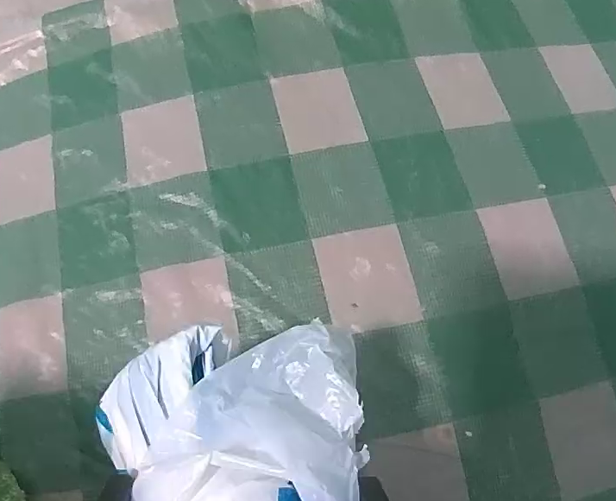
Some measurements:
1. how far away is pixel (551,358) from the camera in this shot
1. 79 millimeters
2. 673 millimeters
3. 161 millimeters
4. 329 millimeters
3
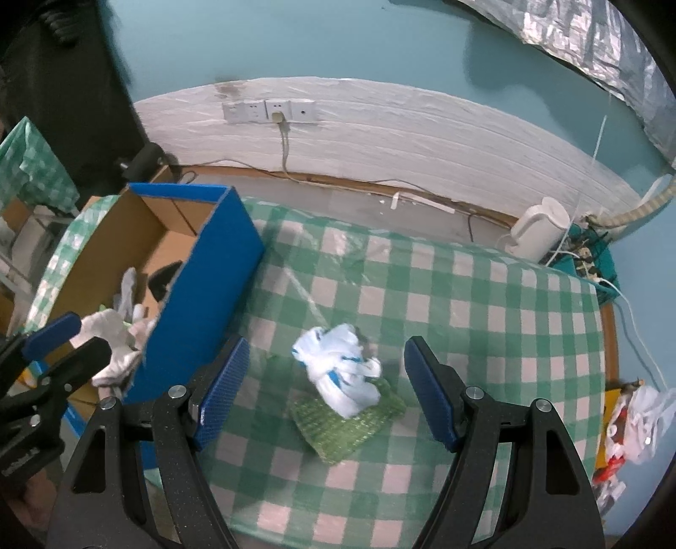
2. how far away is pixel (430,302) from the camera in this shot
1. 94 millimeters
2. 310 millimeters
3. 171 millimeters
2
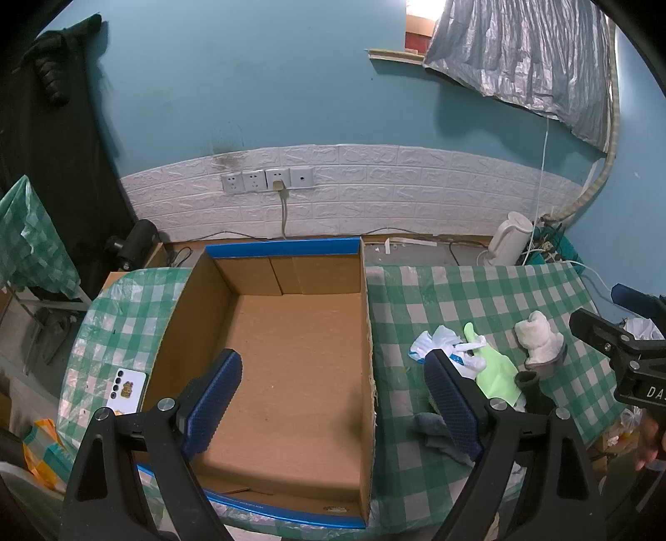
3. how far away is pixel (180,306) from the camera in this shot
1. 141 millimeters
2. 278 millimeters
2
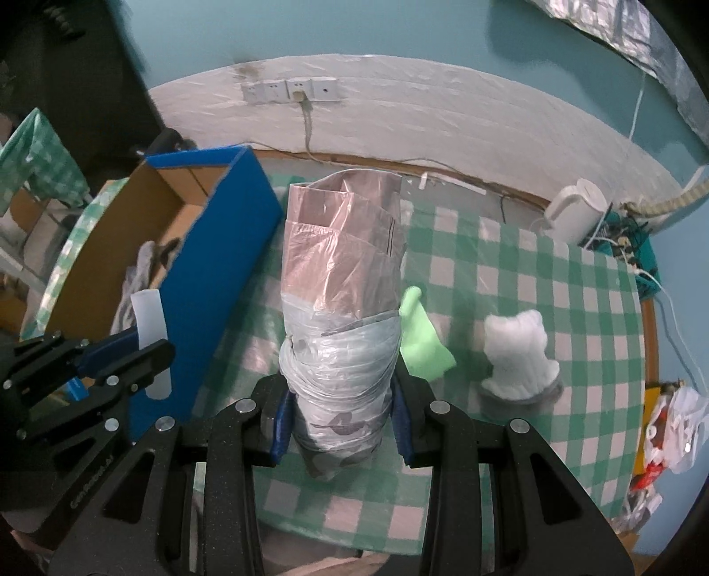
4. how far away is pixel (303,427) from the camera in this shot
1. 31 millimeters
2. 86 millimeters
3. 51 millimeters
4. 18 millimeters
2
